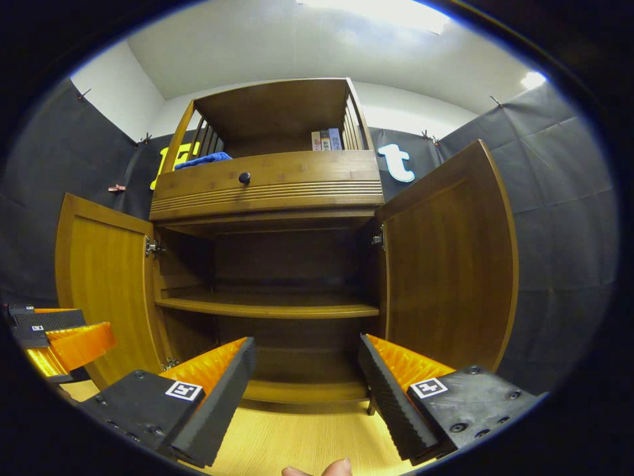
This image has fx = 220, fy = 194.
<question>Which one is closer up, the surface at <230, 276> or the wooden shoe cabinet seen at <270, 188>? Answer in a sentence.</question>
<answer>The wooden shoe cabinet seen at <270, 188> is closer.</answer>
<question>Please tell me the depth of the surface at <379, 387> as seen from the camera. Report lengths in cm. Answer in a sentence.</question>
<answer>The camera is 8.2 centimeters from the surface at <379, 387>.</answer>
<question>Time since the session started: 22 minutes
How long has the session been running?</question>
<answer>22 minutes</answer>
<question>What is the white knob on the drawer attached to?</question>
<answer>The knob on the drawer is black, not white, and it is attached to the drawer's wooden front.</answer>
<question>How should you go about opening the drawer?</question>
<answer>Grip the knob and pull gently.</answer>
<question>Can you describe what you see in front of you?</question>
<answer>A brown wooden cabinet stands with both of its lower doors open, showing empty shelves inside. Above the doors is a drawer, and the open top section holds something blue and a few small box-like or book-like items. Dark sheets hang around it, and black and orange gripper fingers are in the foreground.</answer>
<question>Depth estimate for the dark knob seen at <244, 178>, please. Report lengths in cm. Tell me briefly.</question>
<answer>41.0 centimeters, roughly.</answer>
